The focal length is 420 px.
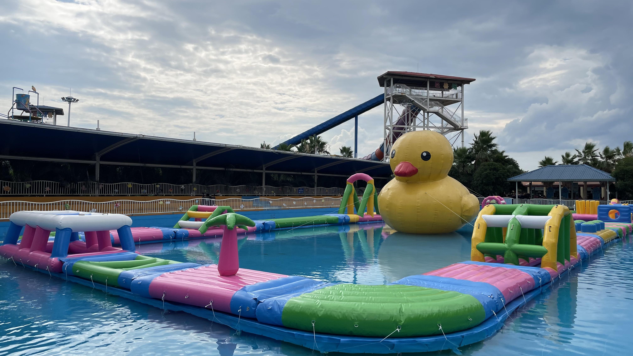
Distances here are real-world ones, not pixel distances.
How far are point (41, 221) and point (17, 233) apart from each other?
218cm

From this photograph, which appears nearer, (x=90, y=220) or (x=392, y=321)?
(x=392, y=321)

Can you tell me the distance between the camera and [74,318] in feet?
18.4

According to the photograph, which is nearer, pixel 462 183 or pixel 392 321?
pixel 392 321

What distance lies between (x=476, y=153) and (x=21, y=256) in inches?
1402

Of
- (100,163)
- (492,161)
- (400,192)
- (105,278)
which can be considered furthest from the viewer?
(492,161)

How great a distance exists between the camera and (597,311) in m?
6.04

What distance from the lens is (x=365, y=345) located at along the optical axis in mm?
4590

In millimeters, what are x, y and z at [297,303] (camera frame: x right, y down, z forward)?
(-223, 1499, 4996)

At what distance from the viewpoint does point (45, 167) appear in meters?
21.7

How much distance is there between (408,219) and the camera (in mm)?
13992

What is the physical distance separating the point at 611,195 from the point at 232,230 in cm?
3510

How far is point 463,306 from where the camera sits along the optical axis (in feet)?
16.3

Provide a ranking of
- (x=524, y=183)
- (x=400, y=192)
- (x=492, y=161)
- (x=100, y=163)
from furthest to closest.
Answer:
1. (x=524, y=183)
2. (x=492, y=161)
3. (x=100, y=163)
4. (x=400, y=192)

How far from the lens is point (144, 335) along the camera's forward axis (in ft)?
16.4

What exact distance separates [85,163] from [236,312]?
2113 cm

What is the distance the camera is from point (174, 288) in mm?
5973

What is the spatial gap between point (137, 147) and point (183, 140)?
2670 mm

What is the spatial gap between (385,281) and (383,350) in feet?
10.8

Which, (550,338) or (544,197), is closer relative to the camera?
(550,338)

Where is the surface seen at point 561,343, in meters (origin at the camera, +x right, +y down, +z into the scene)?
(2.83, 1.90, 4.80)

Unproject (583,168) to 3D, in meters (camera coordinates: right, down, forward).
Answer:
(19.03, -0.71, 29.66)

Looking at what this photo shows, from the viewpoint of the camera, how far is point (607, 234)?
43.8 ft
